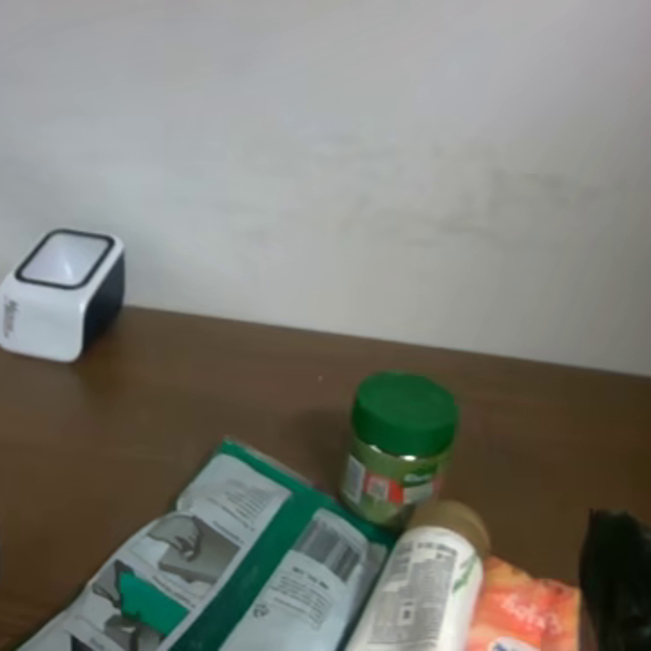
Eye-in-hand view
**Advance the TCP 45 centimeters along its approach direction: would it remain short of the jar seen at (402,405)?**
No.

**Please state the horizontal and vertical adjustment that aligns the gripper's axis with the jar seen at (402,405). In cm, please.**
Right: 7.7 centimeters / down: 12.7 centimeters.

